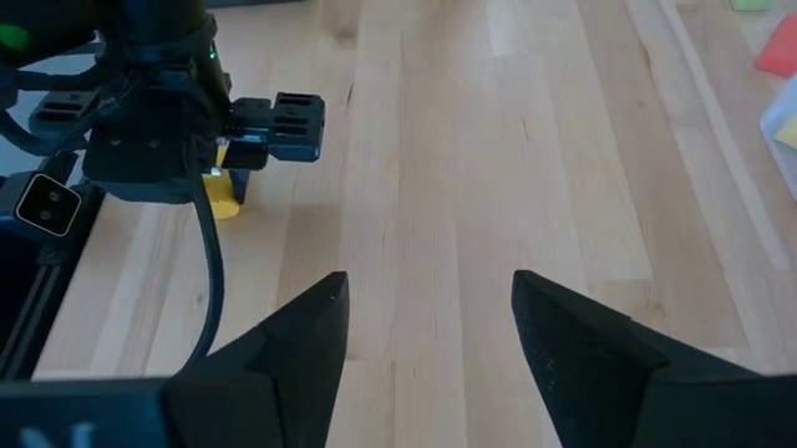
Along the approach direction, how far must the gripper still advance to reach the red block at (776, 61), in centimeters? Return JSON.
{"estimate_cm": 29.0}
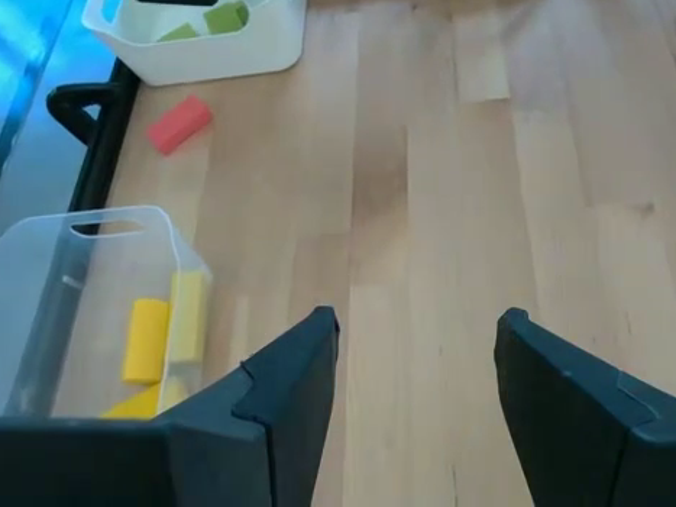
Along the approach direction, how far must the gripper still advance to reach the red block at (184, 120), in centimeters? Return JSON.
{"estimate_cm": 39.8}
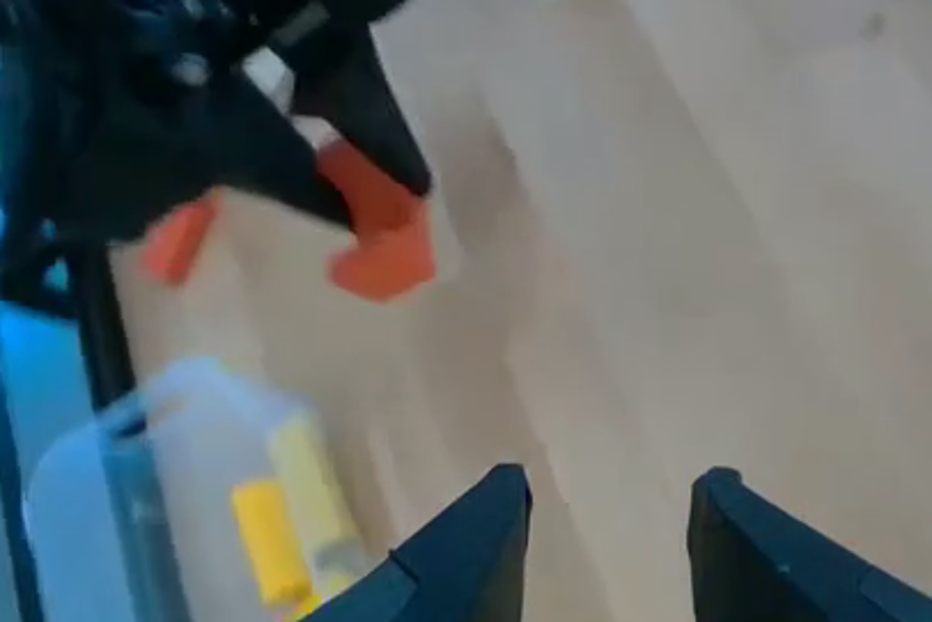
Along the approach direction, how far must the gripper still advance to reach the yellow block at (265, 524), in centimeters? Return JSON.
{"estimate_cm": 24.5}
